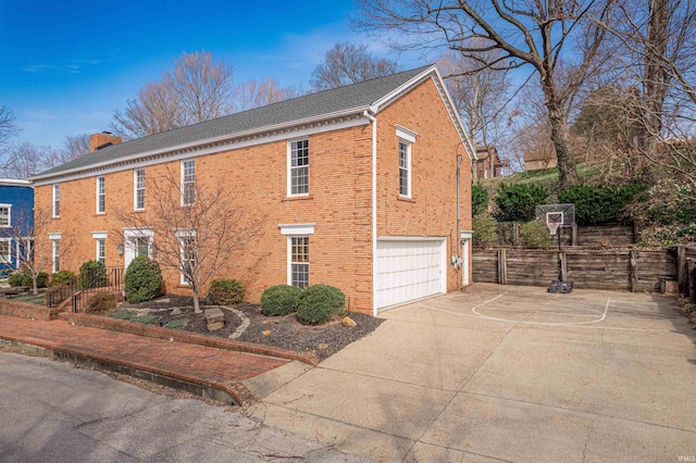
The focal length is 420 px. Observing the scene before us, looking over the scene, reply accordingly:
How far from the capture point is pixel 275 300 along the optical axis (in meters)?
11.2

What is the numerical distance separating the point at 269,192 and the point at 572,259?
38.0ft

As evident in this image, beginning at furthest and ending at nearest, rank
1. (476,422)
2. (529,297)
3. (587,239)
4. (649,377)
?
1. (587,239)
2. (529,297)
3. (649,377)
4. (476,422)

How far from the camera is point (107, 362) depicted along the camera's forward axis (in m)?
8.44

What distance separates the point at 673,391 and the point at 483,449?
3433mm

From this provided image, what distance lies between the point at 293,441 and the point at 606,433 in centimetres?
380

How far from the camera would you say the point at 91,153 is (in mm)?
25562

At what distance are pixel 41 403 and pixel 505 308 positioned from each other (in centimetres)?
1110

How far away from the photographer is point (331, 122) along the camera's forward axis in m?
12.0

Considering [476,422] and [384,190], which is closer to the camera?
[476,422]

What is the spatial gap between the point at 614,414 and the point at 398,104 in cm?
977

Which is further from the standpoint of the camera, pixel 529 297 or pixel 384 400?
pixel 529 297

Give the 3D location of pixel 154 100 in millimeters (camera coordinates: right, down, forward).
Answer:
(-17455, -11850, 38094)

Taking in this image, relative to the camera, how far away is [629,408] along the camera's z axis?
5.70 m

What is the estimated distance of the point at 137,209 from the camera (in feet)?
58.6

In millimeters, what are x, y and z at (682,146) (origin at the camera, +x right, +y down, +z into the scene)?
(6549, -1672, 8250)

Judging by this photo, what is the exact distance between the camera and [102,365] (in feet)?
28.1

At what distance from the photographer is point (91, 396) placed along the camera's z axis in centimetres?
695

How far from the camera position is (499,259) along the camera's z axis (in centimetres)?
1778

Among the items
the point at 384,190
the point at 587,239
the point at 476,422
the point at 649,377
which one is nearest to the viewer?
the point at 476,422

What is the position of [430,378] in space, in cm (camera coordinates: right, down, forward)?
(138, 248, 709)

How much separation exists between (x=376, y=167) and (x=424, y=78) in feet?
15.6

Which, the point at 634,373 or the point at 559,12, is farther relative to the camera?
the point at 559,12
